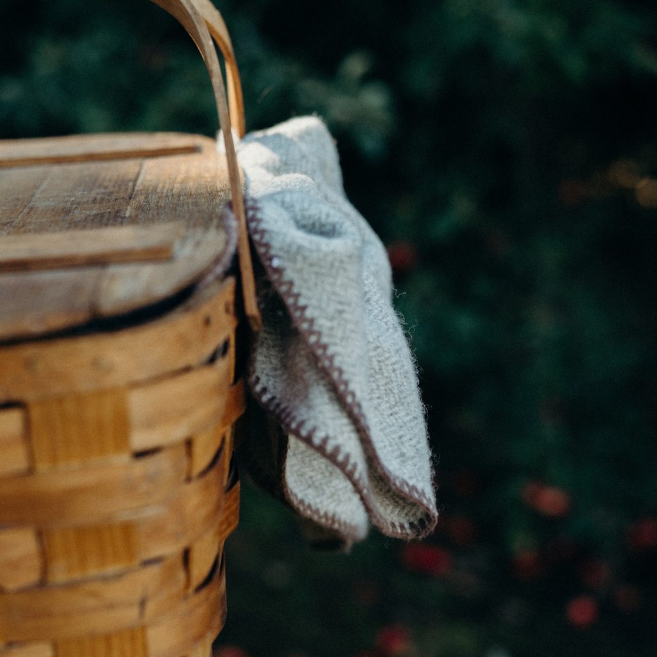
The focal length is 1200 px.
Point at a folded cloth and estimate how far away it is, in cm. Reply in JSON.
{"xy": [329, 347], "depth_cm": 64.4}
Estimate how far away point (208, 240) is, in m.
0.640
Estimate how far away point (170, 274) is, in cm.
59.8
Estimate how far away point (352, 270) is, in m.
0.655
